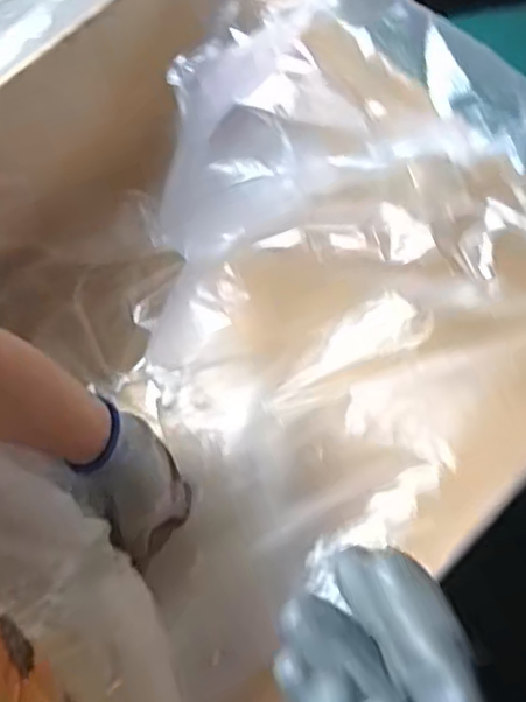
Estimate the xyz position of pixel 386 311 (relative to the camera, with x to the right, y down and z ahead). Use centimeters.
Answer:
(8.2, -3.3, 48.9)

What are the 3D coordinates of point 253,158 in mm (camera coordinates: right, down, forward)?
(-6, -131, 451)

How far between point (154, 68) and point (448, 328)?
0.338m

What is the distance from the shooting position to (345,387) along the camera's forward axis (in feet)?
1.599

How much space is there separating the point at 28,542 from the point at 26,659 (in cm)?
6.6

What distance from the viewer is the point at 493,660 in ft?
4.481

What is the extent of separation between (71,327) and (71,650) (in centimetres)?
32.1

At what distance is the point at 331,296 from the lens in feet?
1.853

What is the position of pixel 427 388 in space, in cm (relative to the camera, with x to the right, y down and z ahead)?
(10.0, 1.6, 46.2)

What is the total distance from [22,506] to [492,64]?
16.04 inches

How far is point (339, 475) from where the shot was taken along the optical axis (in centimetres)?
47.7

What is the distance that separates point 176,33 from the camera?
56.2cm

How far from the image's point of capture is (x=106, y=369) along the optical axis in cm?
68.2

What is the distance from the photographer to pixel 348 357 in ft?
1.634

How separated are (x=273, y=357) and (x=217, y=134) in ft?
0.601

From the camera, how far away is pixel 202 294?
1.694ft

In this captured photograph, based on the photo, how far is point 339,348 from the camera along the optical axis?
0.502 m
